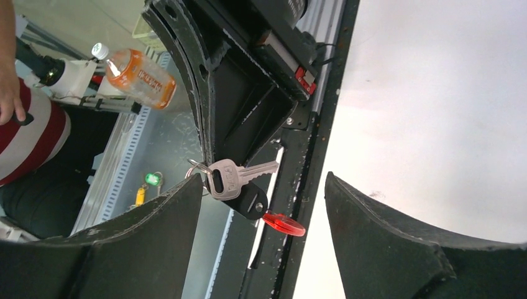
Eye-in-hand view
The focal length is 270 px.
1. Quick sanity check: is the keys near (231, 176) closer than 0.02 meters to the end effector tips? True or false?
False.
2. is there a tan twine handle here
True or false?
False.
